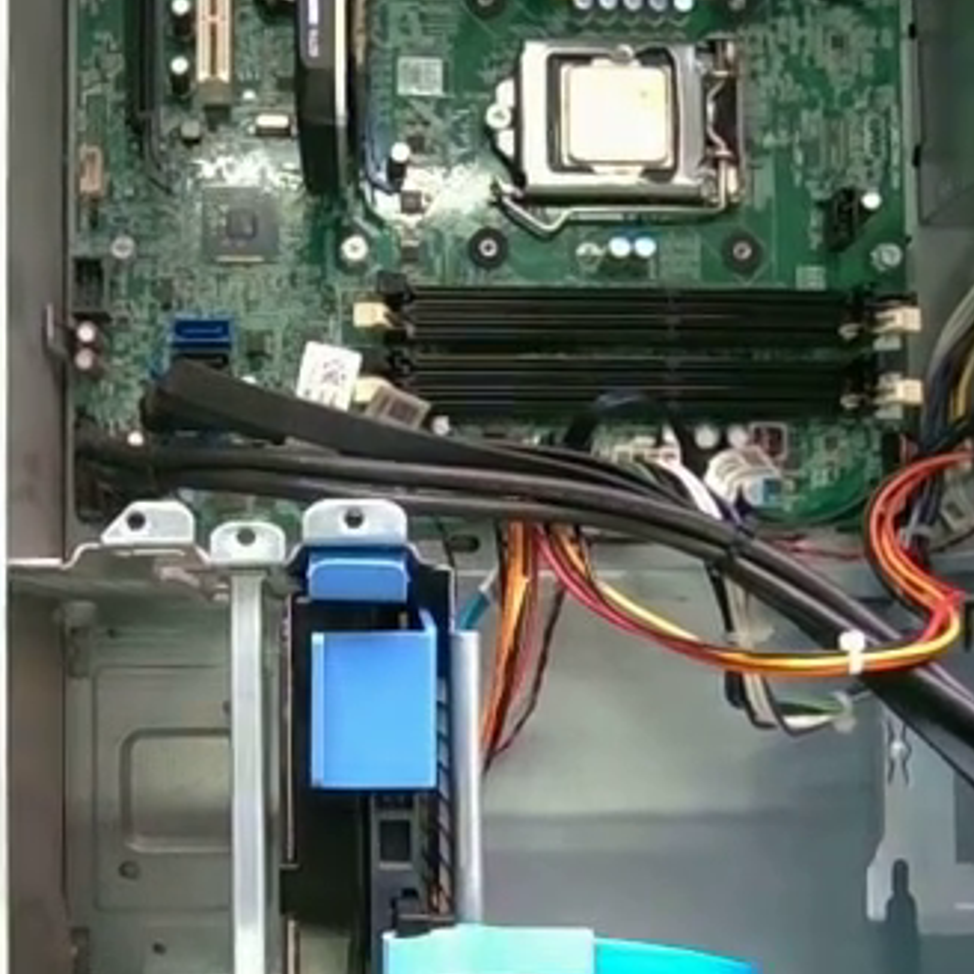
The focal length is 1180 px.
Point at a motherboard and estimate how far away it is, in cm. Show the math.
Pixel: (461, 161)
Opposite edges: (75, 203), (904, 203)
Span in pixels = 904 − 75 = 829 px
Actual span ≈ 24.3 cm
Depth = focal length × actual span / span in pixels = 1180 × 24.3 / 829 = 34.6 cm
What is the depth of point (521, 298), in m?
0.334
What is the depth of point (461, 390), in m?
0.332
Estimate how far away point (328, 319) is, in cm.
33.7
